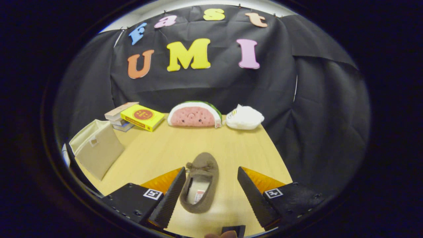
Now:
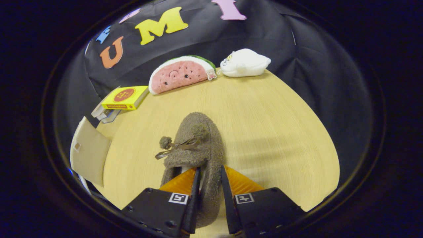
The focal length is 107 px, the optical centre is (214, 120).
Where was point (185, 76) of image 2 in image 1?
[199, 120]
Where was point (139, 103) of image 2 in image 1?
[155, 127]
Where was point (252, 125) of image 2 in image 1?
[237, 165]
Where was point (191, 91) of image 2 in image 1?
[201, 133]
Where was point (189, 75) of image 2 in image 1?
[202, 120]
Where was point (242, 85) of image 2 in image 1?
[238, 136]
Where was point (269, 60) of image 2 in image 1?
[263, 118]
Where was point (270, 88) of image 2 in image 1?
[257, 141]
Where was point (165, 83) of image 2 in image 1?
[182, 121]
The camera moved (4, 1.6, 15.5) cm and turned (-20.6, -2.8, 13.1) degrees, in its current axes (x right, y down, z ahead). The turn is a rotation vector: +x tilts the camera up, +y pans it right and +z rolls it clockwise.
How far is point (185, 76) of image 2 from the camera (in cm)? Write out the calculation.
Same point in image 1: (199, 120)
Lens distortion: too large to triangulate
Estimated depth ~ 37.7 cm
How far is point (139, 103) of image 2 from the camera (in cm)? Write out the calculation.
Same point in image 1: (155, 127)
Lens distortion: too large to triangulate
Estimated depth ~ 41.6 cm
